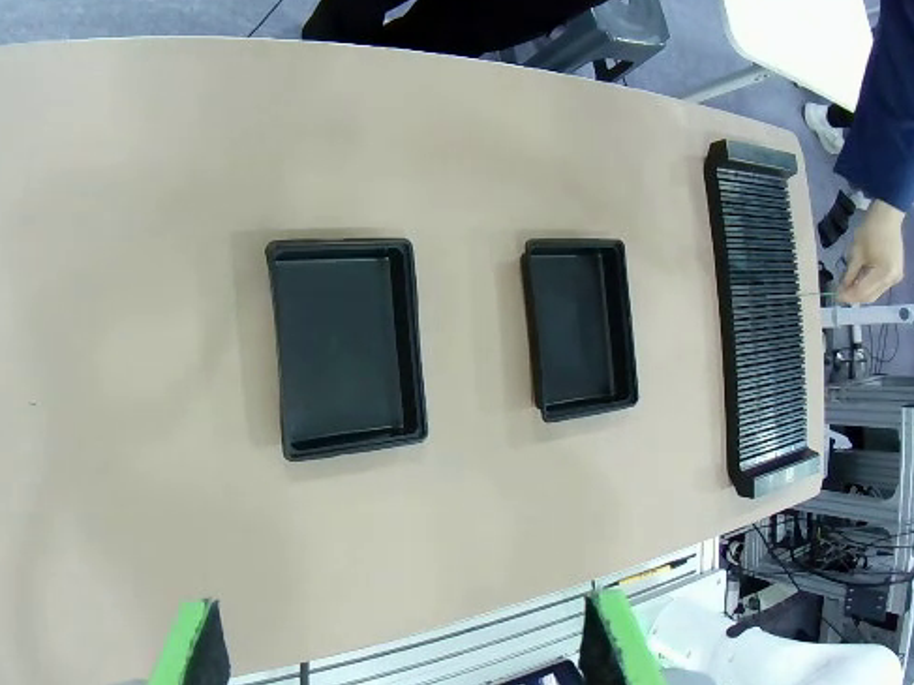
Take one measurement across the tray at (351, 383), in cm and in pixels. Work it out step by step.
Physical size ≈ 18.8 cm
Edge pixels: (338, 242), (355, 451)
Size in the image = √((355 - 338)² + (451 - 242)²) = 210 px
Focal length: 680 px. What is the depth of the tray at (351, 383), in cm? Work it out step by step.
Distance = focal length · physical size / size in the image = 680 · 18.8 / 210 = 60.9 cm
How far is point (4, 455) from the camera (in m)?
0.50
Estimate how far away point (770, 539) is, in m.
2.05
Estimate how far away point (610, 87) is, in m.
0.74
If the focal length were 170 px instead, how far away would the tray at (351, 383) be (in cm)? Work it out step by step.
Distance = focal length · physical size / size in the image = 170 · 18.8 / 210 = 15.2 cm
